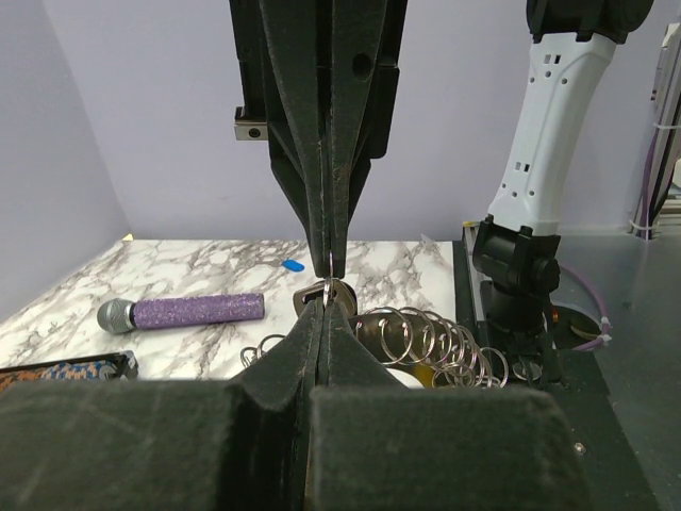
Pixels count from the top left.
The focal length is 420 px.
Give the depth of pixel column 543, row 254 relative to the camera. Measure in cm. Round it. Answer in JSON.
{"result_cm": 45}
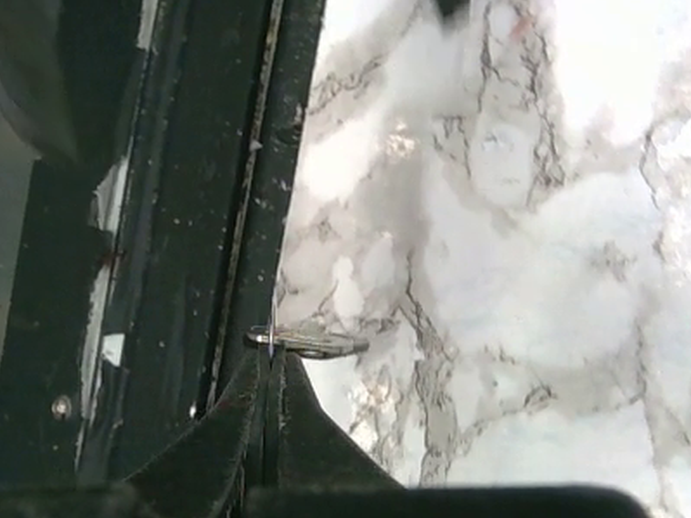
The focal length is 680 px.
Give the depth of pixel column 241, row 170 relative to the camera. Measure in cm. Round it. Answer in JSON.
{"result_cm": 33}
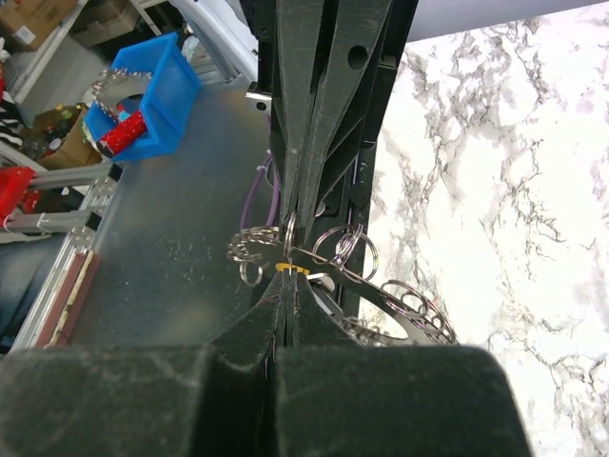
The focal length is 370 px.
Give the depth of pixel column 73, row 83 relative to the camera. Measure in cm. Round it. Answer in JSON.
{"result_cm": 237}
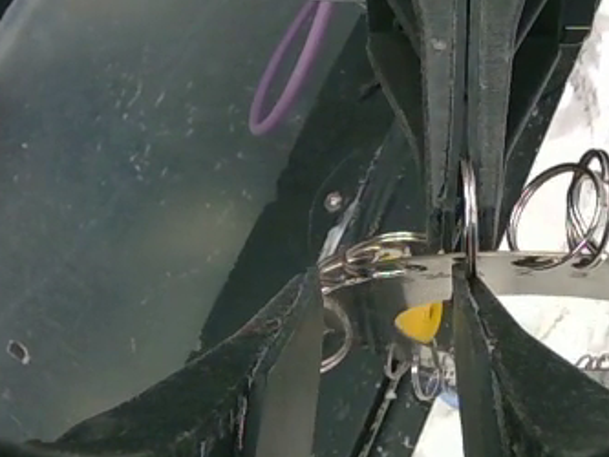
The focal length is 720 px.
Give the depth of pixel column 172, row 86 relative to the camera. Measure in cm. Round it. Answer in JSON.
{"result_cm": 55}
